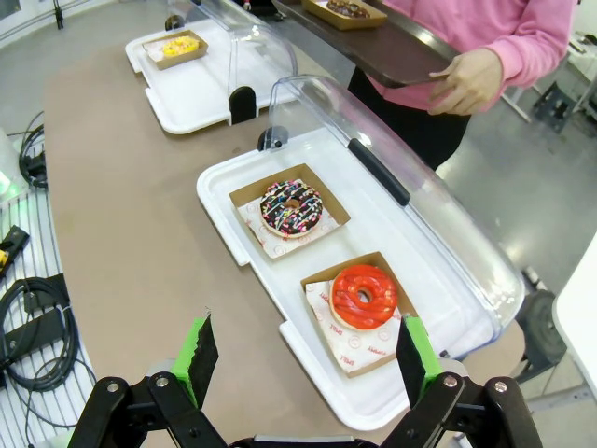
(1) To bring the red donut @ (367, 313) to the cardboard box @ (254, 191), is the motion to the right or to the left in the image?
Solution: left
(2) In camera-relative terms, what left/right, up/down and forward/back movement carries the red donut @ (367, 313) to the position of the sprinkled donut @ (291, 204)? Use mm. Count right and down and forward as positive.
Solution: -101, -146, +73
(3) Is the sprinkled donut @ (291, 204) narrow enough to fit between the fingers when they open to 50mm? Write 1 for yes and 0 for no.
Solution: 0
